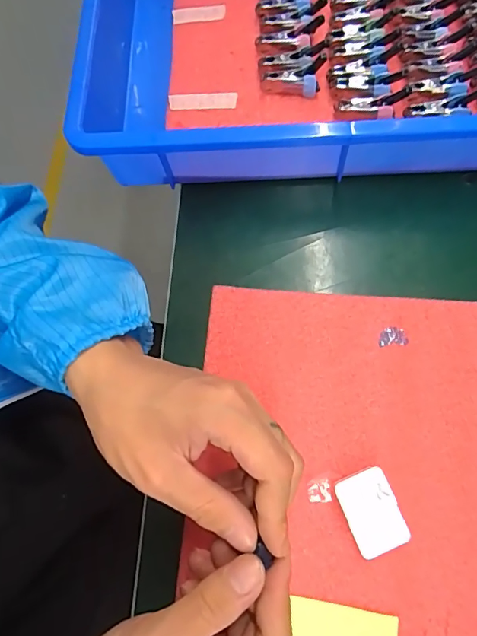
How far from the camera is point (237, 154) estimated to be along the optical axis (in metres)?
0.343

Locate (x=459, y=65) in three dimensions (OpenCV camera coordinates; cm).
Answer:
(20.6, -23.5, 38.7)

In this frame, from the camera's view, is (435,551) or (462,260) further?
(462,260)

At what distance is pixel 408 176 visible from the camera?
0.386 m

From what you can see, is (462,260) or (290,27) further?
(290,27)

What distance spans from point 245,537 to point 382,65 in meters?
0.400

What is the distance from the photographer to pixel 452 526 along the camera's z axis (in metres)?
0.300

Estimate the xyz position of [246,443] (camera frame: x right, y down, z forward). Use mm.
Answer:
(5, 61, 216)

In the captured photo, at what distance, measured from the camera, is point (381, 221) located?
1.253 ft

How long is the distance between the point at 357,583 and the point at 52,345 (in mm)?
249

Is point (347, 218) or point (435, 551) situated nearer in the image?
point (435, 551)

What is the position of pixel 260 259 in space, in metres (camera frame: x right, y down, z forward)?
(0.021, -0.052, 0.384)

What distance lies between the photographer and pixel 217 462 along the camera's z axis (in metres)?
0.276

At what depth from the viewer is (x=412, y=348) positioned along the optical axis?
33.6 centimetres

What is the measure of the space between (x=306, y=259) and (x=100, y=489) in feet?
0.918

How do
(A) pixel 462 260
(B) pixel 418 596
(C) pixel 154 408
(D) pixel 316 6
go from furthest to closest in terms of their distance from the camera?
(D) pixel 316 6, (A) pixel 462 260, (B) pixel 418 596, (C) pixel 154 408

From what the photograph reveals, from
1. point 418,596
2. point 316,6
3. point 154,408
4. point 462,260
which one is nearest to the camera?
point 154,408

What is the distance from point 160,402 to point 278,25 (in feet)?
1.291

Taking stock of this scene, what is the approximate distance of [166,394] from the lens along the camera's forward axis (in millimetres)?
225

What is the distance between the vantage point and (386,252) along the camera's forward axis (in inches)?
14.80

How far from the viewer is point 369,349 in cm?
33.9

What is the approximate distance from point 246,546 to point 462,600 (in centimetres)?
17.1

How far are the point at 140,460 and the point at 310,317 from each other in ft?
0.592
